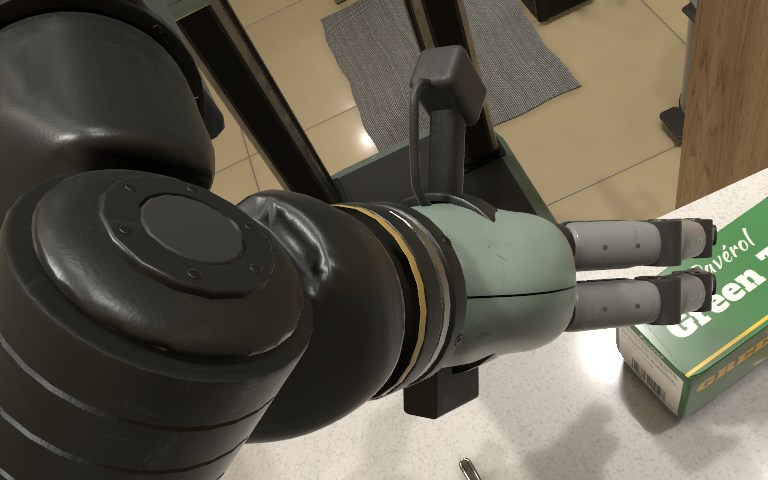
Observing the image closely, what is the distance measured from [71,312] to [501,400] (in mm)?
421

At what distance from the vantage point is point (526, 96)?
183.8cm

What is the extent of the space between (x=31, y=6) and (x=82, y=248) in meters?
0.105

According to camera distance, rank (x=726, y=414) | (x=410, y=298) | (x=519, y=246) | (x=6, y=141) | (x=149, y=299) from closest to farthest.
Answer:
(x=149, y=299) → (x=6, y=141) → (x=410, y=298) → (x=519, y=246) → (x=726, y=414)

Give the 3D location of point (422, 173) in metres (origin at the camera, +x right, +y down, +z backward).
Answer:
(0.083, -0.144, -1.471)

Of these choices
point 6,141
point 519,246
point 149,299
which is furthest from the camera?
point 519,246

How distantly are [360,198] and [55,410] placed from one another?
1375 millimetres

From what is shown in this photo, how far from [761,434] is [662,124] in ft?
4.512

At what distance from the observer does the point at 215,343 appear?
11.7 centimetres

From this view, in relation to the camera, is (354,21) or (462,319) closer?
(462,319)

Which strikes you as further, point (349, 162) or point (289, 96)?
point (289, 96)

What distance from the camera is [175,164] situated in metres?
0.159

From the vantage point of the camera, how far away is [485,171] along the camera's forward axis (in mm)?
1425

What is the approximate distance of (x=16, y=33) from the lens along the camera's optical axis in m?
0.179

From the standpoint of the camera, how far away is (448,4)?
111.0cm

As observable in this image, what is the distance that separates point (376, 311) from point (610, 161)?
5.280 feet

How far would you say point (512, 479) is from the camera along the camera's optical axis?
0.464m

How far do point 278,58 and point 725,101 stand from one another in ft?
5.169

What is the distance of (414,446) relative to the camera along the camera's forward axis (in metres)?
0.496

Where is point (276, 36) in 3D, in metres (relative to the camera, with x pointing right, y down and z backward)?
(-0.364, -0.690, -2.305)

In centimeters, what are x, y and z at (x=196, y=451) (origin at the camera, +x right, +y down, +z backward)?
(-3.5, 3.9, -12.6)

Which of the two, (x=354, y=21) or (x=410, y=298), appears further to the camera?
(x=354, y=21)

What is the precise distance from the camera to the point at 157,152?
15.5cm
